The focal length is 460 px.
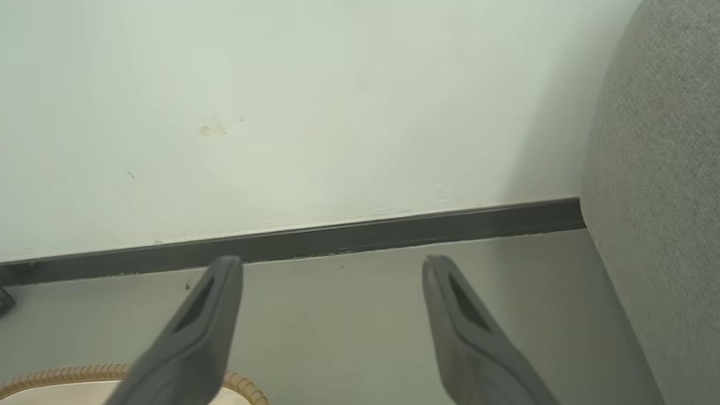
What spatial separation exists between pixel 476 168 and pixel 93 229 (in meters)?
0.509

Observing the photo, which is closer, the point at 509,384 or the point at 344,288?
the point at 509,384

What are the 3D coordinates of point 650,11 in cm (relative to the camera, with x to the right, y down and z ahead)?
(19.0, -12.4, 31.2)

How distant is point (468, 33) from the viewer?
0.418 metres

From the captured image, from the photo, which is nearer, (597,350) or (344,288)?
(597,350)

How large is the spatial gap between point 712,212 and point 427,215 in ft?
1.094

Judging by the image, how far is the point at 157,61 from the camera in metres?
0.459

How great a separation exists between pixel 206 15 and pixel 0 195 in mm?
405

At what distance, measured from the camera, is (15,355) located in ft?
1.924

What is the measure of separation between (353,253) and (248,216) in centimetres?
14.3

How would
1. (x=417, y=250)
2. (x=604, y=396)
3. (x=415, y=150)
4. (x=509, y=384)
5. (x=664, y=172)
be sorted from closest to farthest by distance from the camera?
(x=509, y=384) < (x=664, y=172) < (x=604, y=396) < (x=415, y=150) < (x=417, y=250)

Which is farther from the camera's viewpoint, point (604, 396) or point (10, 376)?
point (10, 376)

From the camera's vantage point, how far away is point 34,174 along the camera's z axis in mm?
564

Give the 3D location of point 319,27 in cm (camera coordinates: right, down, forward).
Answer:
(-3.7, -15.6, 42.7)

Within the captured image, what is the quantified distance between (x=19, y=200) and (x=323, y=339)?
1.478ft

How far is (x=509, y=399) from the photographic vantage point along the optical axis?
0.069 m

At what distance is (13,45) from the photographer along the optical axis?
459 millimetres

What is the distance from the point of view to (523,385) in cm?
7.2

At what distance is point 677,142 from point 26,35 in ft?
1.828

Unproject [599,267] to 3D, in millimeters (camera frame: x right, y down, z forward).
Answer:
(262, 71, 495)

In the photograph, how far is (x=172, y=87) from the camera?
47.4cm

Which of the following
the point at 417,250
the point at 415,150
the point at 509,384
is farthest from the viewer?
the point at 417,250

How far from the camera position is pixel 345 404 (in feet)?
1.441
